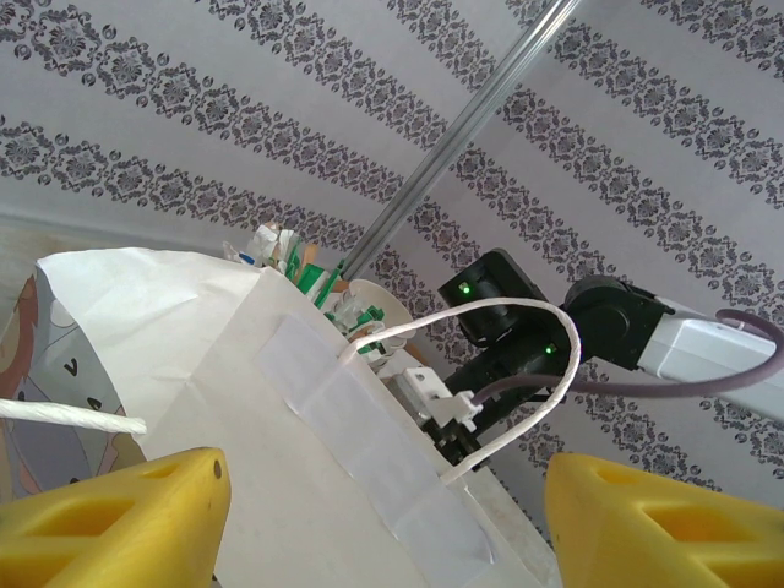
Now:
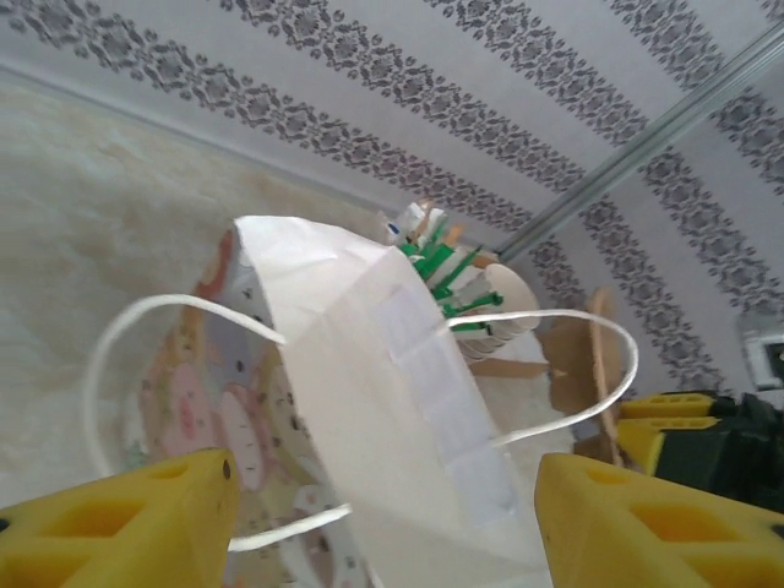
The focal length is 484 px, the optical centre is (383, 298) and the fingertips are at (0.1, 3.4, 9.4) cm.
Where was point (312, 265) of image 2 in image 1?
[164, 315]
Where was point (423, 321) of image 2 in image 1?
[323, 352]
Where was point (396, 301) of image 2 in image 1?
[283, 336]
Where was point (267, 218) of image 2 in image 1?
[90, 254]
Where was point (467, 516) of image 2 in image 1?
[434, 584]
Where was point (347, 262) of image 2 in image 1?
[211, 301]
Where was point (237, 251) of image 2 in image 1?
[46, 307]
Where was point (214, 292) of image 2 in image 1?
[16, 378]
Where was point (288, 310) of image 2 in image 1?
[140, 384]
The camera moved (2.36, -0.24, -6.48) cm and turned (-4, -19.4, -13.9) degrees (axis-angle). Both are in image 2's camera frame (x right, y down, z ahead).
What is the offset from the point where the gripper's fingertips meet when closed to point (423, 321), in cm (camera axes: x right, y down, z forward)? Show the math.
In image 1: (323, 352)
Lens distortion: small
Without the rotation = (323, 352) rotated by (4, 19.4, 13.9) degrees = (480, 322)
Parallax in x = 480 - 423 = 57 px
Pixels from centre = 480 - 383 = 97 px
Depth = (focal length × move right - pixels from centre × move ahead) / parallax = (484 × 2.36 - 97 × (-6.48)) / 57 = (1142.24 - (-628.56)) / 57 = 1770.8 / 57 = 31.1 cm
Right of the camera = (x - centre x) × depth / focal length = (423 - 383) × 31.1 / 484 = 2.6 cm
Down from the camera = (y - centre y) × depth / focal length = (321 - 298) × 31.1 / 484 = 1.5 cm
From the fingertips = (right, down, depth) - fingertips = (2.6, 1.5, 31.1) - (0.1, 3.4, 9.4) = (2.5, -1.9, 21.7) cm
Between the fingers? no
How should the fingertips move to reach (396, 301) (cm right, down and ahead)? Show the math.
In image 1: (283, 336)
Lens distortion: small
Without the rotation = (283, 336) rotated by (4, 19.4, 13.9) degrees = (445, 297)
Parallax in x = 445 - 396 = 49 px
Pixels from centre = 445 - 383 = 62 px
Depth = (focal length × move right - pixels from centre × move ahead) / parallax = (484 × 2.36 - 62 × (-6.48)) / 49 = (1142.24 - (-401.76)) / 49 = 1544 / 49 = 31.5 cm
Right of the camera = (x - centre x) × depth / focal length = (396 - 383) × 31.5 / 484 = 0.8 cm
Down from the camera = (y - centre y) × depth / focal length = (301 - 298) × 31.5 / 484 = 0.2 cm
From the fingertips = (right, down, depth) - fingertips = (0.8, 0.2, 31.5) - (0.1, 3.4, 9.4) = (0.7, -3.2, 22.1) cm
Between the fingers? no
